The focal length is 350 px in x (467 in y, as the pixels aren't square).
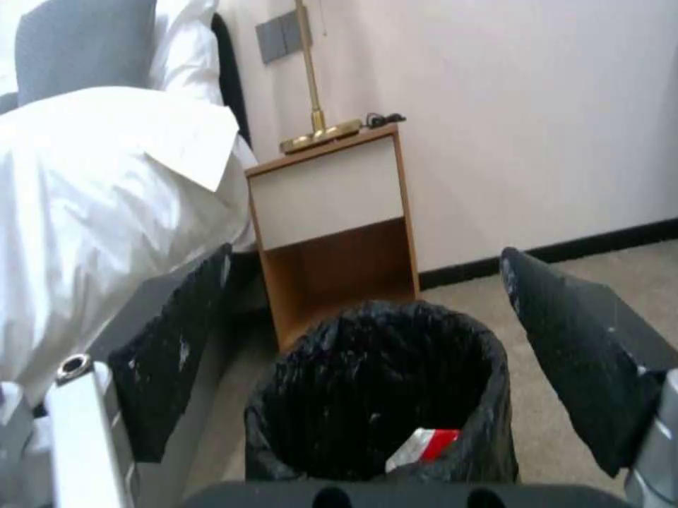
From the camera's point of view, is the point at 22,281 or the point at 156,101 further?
the point at 156,101

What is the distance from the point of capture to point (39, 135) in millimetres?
442

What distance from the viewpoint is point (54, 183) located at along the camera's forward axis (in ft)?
1.375

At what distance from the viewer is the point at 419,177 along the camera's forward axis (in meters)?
1.099

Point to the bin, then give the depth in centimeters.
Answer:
(373,396), 43.9 centimeters

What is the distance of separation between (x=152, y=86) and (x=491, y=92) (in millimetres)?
957

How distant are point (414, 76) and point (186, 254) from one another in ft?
2.521

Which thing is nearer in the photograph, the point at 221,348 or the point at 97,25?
the point at 97,25

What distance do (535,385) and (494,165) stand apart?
0.557m

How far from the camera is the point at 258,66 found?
1.111 meters

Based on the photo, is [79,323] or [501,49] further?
[501,49]

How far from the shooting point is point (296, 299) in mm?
1061

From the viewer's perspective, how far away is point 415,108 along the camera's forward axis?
1059mm

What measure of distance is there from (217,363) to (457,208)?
0.817m

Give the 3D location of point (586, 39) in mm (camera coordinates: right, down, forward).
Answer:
(682, -449, 947)

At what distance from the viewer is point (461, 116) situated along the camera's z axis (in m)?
1.042

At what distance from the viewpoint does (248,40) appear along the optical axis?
109.8 cm

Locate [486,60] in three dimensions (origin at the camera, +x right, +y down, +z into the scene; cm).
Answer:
(42.4, -42.8, 99.9)
